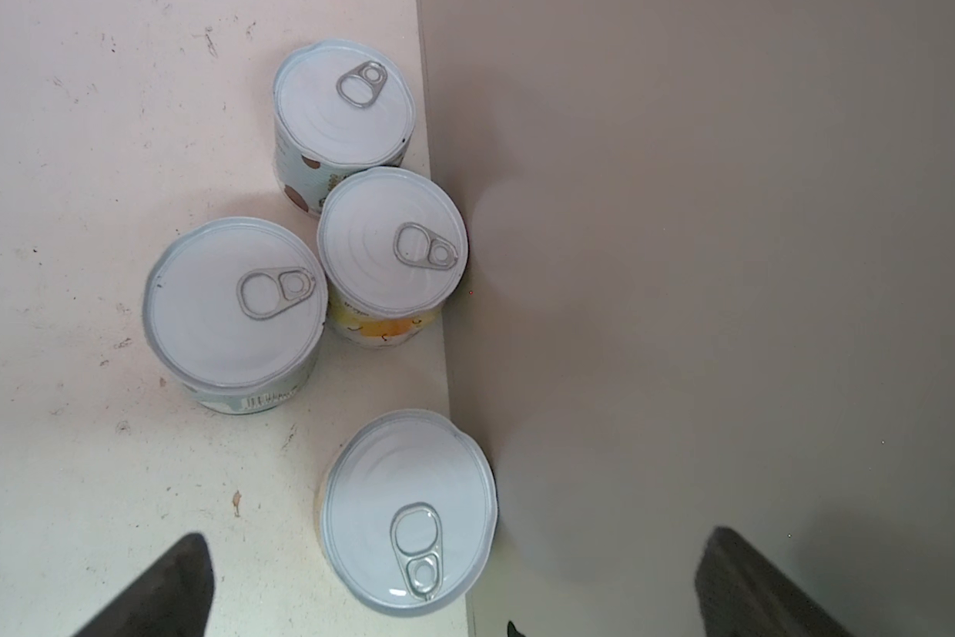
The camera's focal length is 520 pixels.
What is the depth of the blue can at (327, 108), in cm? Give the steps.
Physical size ≈ 7.2 cm
Edge pixels: (292, 53), (366, 168)
Size in pixels = √((366 - 292)² + (168 - 53)²) = 137 px
Depth = focal length × physical size / size in pixels = 520 × 7.2 / 137 = 27.3 cm
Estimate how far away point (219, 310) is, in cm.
22.1
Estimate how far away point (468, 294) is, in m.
0.27
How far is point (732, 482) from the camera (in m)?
0.11
